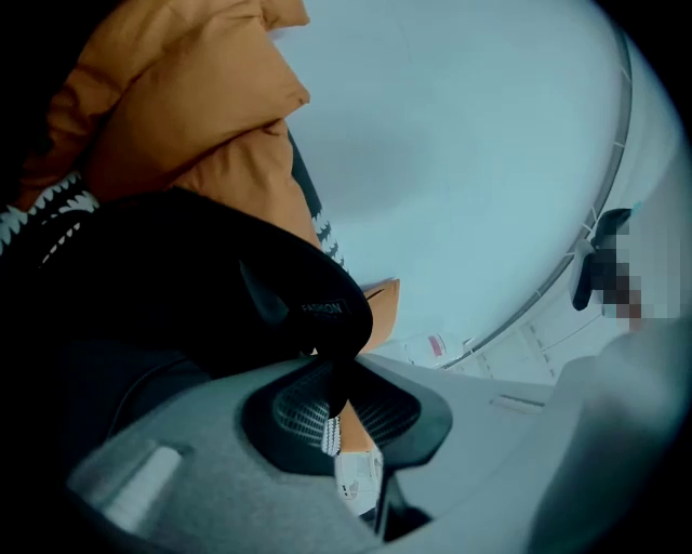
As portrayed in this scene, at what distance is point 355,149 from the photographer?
1.121 ft

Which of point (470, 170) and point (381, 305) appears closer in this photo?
point (470, 170)

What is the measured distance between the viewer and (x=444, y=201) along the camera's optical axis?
1.527ft

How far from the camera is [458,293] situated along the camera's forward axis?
3.027ft

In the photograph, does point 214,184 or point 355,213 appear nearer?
point 214,184

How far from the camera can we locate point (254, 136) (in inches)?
7.03

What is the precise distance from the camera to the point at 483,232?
57.6 centimetres

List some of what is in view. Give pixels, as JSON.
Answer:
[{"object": "backpack", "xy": [183, 282]}]

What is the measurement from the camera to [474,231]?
56.6cm

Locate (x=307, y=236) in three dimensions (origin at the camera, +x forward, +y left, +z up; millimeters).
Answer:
(321, 77, 76)

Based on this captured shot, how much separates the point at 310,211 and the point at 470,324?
1939 mm

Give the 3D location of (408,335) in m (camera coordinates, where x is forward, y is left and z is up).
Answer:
(1.277, -0.526, -0.521)

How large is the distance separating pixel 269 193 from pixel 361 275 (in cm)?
50.5

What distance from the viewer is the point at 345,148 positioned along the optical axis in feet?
1.109

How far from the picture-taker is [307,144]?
0.319m

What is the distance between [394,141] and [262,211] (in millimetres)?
360

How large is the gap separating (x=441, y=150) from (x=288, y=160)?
1.337ft

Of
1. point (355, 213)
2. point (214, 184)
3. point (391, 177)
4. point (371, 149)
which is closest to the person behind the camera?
point (214, 184)
